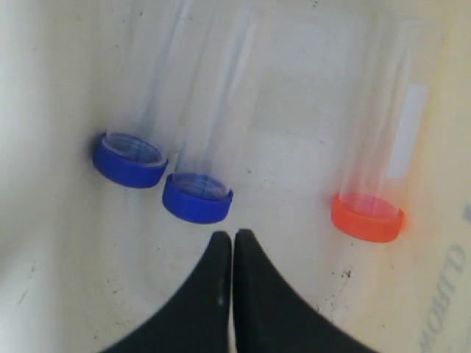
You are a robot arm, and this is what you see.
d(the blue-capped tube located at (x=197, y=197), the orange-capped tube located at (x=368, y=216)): 84 mm
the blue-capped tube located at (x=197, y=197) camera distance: 168 mm
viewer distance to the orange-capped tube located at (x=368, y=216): 178 mm
